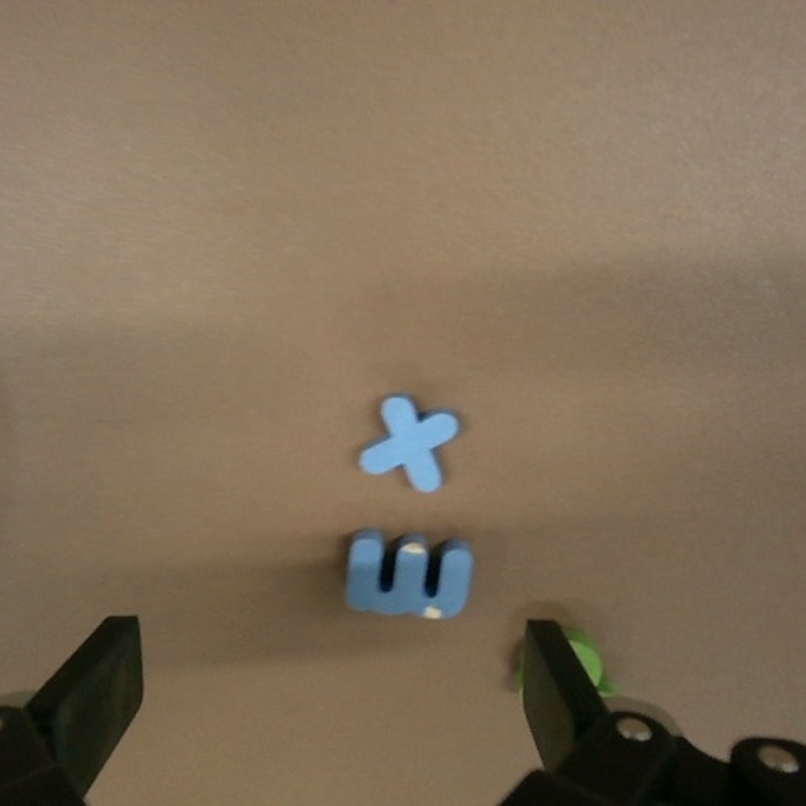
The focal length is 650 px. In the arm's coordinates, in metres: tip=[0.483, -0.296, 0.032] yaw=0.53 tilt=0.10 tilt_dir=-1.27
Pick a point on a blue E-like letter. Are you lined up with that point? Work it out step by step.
Blue E-like letter: at (407, 573)
Where the gripper would land: (341, 597)
Gap right in the picture ≈ 0.019 m
Gap up in the picture ≈ 0.007 m
Picture right, in the arm's axes = (cos(yaw), sin(yaw)) = (cos(0.53), sin(0.53)) = (0.863, 0.506)
Picture up, in the arm's axes = (-sin(yaw), cos(yaw)) = (-0.506, 0.863)
Move = gap right × picture right + gap up × picture up = 0.019 × (0.863, 0.506) + 0.007 × (-0.506, 0.863) = (0.013, 0.016) m
New position = tip + move = (0.483, -0.296) + (0.013, 0.016) = (0.496, -0.280) m
Length of the move = √(0.013² + 0.016²) = 0.021 m
Lined up (within 0.02 m)? 0.021 ≥ 0.02, so no
